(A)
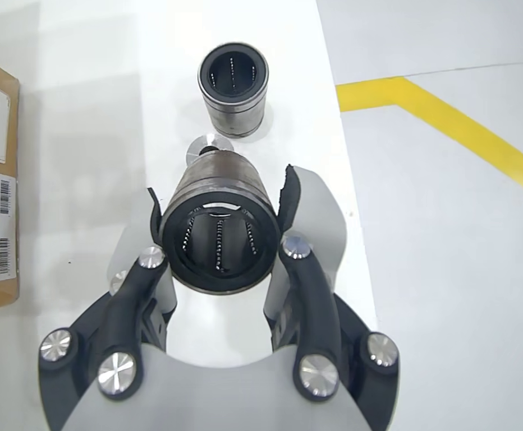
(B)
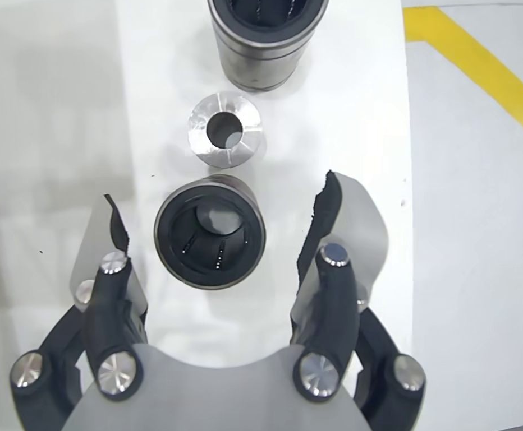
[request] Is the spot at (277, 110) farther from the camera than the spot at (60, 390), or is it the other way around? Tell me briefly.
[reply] The spot at (277, 110) is the farther one.
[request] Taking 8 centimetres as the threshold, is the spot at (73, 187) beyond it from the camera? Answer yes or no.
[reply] yes
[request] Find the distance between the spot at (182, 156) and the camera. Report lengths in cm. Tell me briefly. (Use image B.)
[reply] Estimated at 18 centimetres.
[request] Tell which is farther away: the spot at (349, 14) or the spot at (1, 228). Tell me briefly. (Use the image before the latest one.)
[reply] The spot at (349, 14).
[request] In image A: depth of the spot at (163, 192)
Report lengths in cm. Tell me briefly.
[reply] Roughly 24 centimetres.
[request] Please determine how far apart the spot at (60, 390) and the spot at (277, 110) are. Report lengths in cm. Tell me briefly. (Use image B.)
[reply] roughly 17 centimetres
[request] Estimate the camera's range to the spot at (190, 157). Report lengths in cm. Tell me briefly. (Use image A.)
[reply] Estimated at 20 centimetres.
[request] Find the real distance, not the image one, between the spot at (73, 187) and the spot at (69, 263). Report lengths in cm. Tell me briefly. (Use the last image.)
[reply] 6 centimetres
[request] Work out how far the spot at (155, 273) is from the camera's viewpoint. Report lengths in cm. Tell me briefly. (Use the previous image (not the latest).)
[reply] 8 centimetres or so.
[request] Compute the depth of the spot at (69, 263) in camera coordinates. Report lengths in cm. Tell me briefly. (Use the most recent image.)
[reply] 19 centimetres, roughly.
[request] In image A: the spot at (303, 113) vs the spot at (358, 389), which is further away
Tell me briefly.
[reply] I'd go with the spot at (303, 113).
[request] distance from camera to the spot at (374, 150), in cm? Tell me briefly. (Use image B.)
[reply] It's roughly 18 centimetres from the lens.
